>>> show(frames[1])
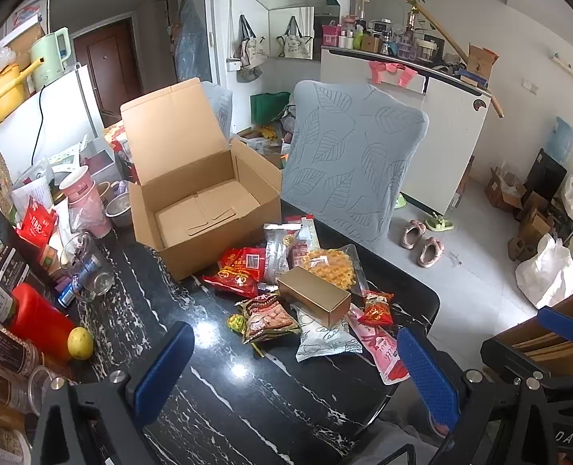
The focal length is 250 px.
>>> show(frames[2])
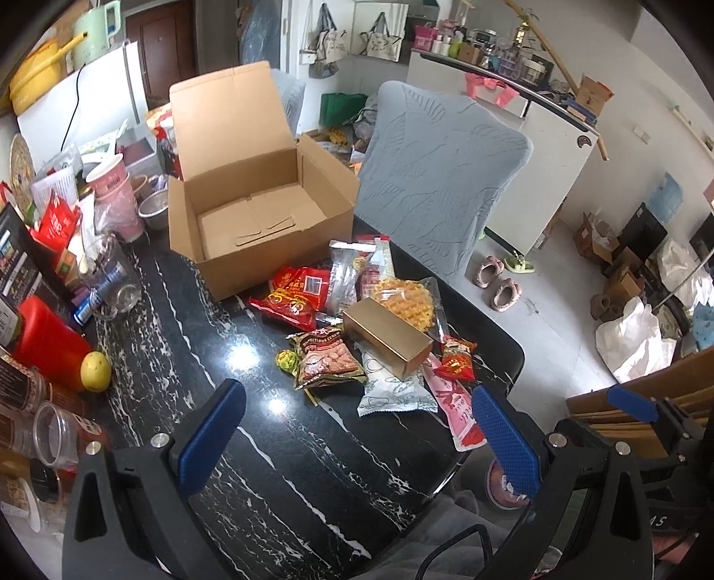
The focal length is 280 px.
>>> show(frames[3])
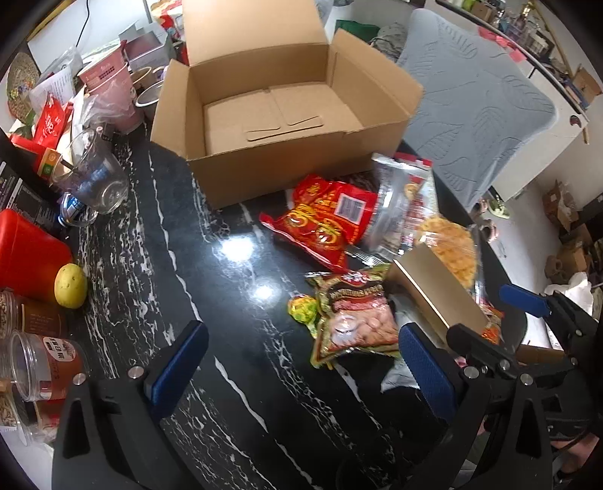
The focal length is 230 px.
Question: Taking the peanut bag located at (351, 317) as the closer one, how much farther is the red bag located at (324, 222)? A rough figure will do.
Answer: 5 cm.

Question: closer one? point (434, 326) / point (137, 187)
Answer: Point (434, 326).

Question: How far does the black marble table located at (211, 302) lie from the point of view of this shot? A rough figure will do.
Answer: 22 cm.

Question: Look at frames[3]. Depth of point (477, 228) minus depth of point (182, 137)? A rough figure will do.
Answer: 6 cm.

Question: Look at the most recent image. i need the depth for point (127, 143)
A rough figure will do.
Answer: 30 cm.

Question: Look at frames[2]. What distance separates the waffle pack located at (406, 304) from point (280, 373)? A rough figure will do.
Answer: 19 cm.

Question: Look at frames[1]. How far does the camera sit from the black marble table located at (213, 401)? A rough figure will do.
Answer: 27 cm.

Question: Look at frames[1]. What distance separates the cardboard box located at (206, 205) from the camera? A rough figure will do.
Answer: 55 cm.

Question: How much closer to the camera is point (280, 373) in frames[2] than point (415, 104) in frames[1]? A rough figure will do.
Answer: 89 cm.

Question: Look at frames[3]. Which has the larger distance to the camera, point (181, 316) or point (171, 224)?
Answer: Point (171, 224).

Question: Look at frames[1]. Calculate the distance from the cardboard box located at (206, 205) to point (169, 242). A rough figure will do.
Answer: 13 cm.

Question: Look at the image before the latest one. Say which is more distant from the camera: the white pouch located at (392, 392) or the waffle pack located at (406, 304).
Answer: The waffle pack.

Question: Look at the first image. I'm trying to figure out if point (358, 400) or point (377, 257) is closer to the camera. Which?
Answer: Point (358, 400).

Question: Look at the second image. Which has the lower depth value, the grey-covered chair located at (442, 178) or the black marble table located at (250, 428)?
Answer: The black marble table.

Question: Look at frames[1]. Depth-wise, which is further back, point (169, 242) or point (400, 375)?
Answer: Point (169, 242).

